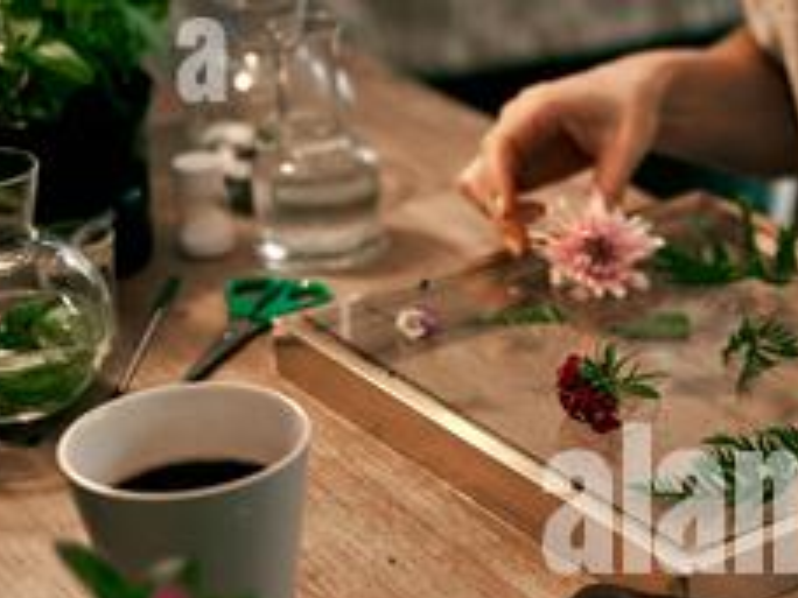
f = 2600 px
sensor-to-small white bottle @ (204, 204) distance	137 centimeters
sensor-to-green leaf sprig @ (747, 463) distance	109 centimeters
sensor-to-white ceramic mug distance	96 centimeters
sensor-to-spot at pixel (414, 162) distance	150 centimeters
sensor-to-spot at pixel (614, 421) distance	112 centimeters
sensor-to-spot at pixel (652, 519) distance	106 centimeters
